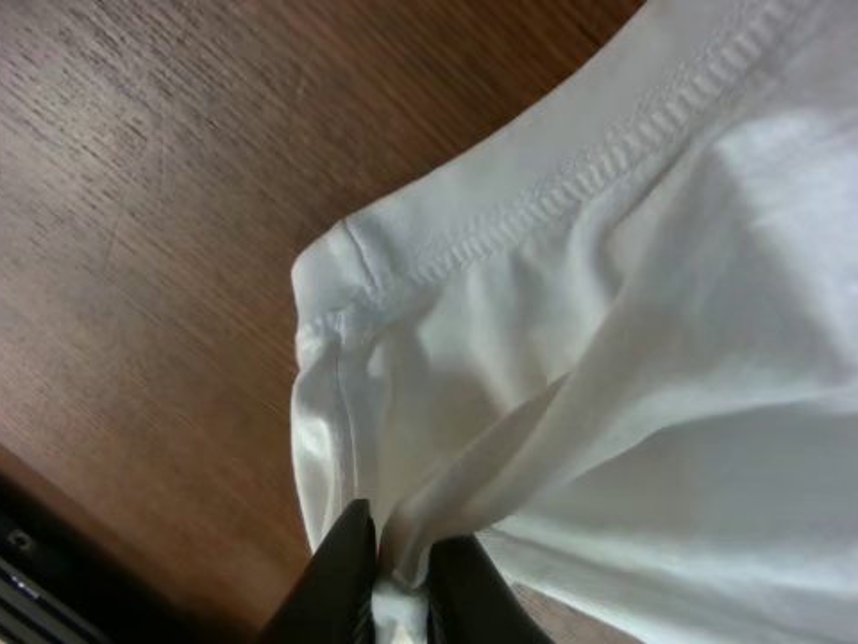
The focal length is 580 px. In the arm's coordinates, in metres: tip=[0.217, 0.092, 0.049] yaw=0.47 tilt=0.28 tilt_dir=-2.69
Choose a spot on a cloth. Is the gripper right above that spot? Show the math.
Cloth: at (637, 331)
Going straight down, the gripper lands at: (465, 364)
Offset right in the image ≈ 0.038 m
Offset up in the image ≈ 0.015 m
Image right, in the arm's axes = (cos(yaw), sin(yaw)) = (cos(0.47), sin(0.47)) = (0.892, 0.453)
Image up, in the arm's axes = (-sin(yaw), cos(yaw)) = (-0.453, 0.892)
Move = offset right × image right + offset up × image up = 0.038 × (0.892, 0.453) + 0.015 × (-0.453, 0.892) = (0.027, 0.031) m
Goal = tip + move = (0.217, 0.092) + (0.027, 0.031) = (0.244, 0.123) m
Distance to move = √(0.027² + 0.031²) = 0.041 m
Lined up (within 0.02 m)? 0.041 ≥ 0.02, so no
